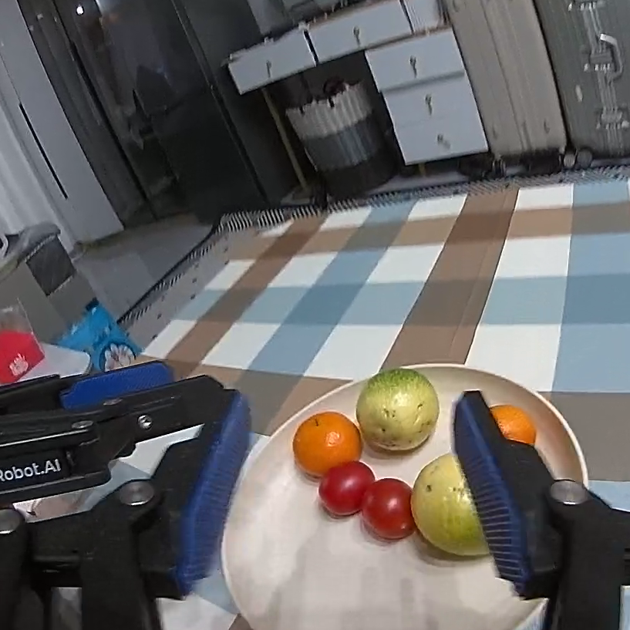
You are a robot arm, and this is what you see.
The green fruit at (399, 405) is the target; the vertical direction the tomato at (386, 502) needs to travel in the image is up.
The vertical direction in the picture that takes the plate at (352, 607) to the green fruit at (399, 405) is up.
